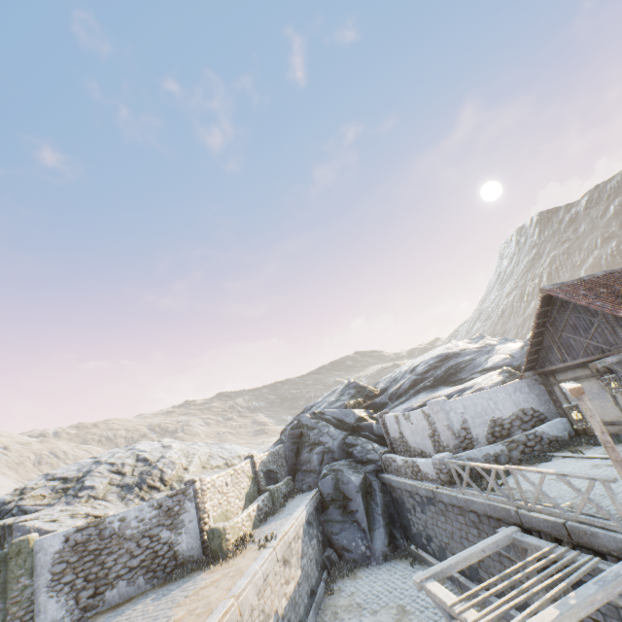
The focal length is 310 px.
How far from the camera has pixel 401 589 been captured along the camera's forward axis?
12734 mm

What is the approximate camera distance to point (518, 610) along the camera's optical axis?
9234 millimetres

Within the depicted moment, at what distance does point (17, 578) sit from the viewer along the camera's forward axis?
35.6 ft

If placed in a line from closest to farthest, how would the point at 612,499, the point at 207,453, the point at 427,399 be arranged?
1. the point at 612,499
2. the point at 427,399
3. the point at 207,453

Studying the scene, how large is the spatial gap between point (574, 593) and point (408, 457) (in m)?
11.8

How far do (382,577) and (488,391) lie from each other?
31.7ft

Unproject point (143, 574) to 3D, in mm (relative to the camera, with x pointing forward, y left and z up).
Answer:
(12062, 6502, -10234)

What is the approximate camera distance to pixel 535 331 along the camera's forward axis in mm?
12805

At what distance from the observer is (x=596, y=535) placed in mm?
6789

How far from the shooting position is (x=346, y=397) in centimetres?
2883

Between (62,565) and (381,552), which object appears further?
(381,552)

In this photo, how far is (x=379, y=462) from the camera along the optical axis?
18.7m

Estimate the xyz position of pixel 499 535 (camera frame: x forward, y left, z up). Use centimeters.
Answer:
(823, -497, -595)

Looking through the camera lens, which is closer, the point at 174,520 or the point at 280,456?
the point at 174,520

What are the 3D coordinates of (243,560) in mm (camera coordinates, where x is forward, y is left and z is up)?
(11758, 2554, -9425)

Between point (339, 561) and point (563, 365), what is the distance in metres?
14.4

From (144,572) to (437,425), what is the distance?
1325 cm

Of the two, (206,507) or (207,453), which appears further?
(207,453)

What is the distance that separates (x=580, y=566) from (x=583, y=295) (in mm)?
8649

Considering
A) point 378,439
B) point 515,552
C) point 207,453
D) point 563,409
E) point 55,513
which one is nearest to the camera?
point 515,552

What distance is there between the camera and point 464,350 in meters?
29.5

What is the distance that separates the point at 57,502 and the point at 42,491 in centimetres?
253

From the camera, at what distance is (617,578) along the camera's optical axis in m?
5.64
